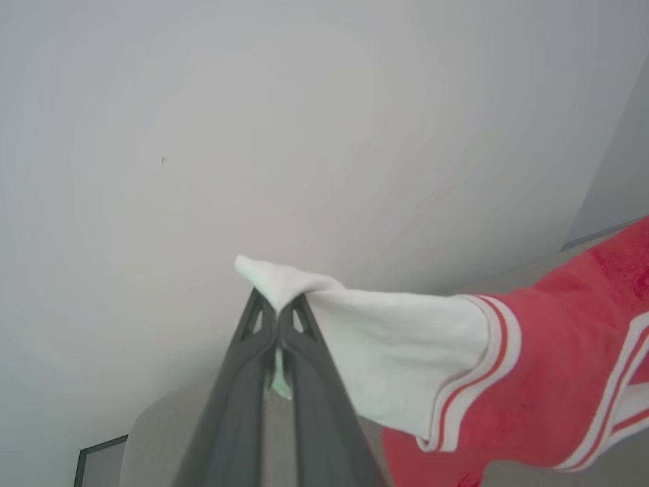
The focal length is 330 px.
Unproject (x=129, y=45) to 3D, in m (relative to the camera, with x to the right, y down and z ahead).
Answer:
(-0.195, -0.200, 0.304)

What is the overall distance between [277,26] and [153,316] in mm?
489

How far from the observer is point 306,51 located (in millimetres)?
362

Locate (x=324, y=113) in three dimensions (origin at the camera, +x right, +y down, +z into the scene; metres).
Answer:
(0.000, -0.163, 0.418)

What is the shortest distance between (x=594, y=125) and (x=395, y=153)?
33.2cm

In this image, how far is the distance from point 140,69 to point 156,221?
202mm

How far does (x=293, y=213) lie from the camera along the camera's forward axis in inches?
19.72

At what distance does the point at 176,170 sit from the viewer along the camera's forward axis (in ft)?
1.339

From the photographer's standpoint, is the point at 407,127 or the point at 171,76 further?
the point at 407,127

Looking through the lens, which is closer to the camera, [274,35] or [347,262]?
[274,35]

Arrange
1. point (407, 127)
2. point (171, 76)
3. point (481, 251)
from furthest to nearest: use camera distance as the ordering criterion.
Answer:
point (481, 251) → point (407, 127) → point (171, 76)

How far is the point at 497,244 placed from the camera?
677 millimetres

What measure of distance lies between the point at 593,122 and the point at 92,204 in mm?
748

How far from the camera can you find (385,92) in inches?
16.53

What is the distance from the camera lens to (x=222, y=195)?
450 millimetres

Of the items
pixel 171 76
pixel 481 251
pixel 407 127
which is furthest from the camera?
pixel 481 251

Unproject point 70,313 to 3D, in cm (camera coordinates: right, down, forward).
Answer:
(-41.1, 11.5, 49.2)

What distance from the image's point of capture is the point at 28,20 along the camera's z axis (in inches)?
10.18

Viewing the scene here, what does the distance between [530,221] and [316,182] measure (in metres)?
0.435

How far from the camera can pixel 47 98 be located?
1.015ft

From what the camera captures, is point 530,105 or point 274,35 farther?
point 530,105

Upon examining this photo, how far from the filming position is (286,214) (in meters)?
0.499

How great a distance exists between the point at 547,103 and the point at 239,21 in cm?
43.9
